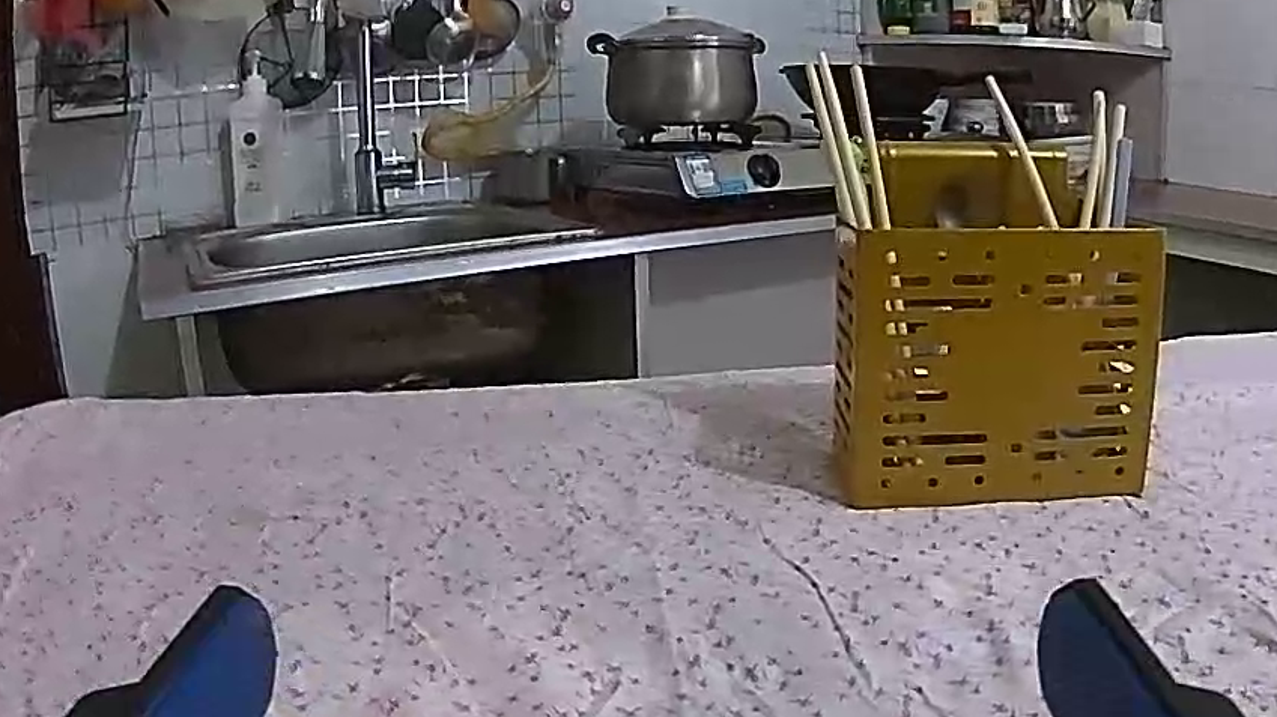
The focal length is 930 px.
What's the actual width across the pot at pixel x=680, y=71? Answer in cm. 23.5 cm.
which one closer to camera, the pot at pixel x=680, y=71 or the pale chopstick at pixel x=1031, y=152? The pale chopstick.
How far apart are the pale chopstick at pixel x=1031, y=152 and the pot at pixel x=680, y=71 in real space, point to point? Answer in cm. 101.6 cm.
